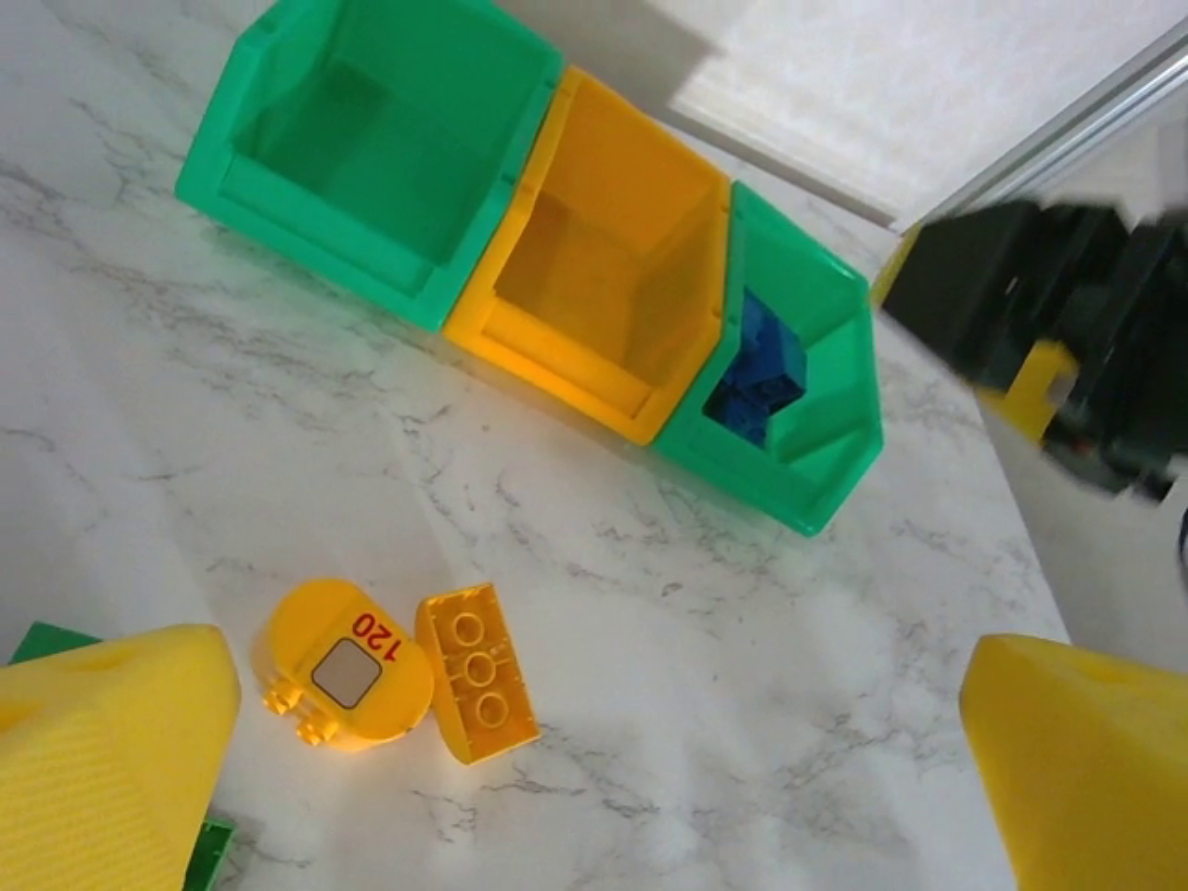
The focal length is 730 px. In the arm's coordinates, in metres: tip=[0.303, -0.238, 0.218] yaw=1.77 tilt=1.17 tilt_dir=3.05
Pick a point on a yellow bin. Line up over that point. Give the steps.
Yellow bin: pixel (591, 297)
Where the gripper would land: (255, 800)
Gap right in the picture ~ 0.122 m
Gap up in the picture ~ 0.285 m
Picture right, in the arm's axes = (cos(yaw), sin(yaw)) = (cos(1.77), sin(1.77)) = (-0.198, 0.980)
Picture up, in the arm's axes = (-sin(yaw), cos(yaw)) = (-0.980, -0.198)
Move = gap right * picture right + gap up * picture up = 0.122 * (-0.198, 0.980) + 0.285 * (-0.980, -0.198) = (-0.303, 0.063) m
Target = tip + move = (0.303, -0.238) + (-0.303, 0.063) = (0.000, -0.175) m
Distance to move = sqrt((-0.303)**2 + 0.063**2) = 0.309 m
Lined up before the move (within 0.02 m)? 0.309 >= 0.02, so no
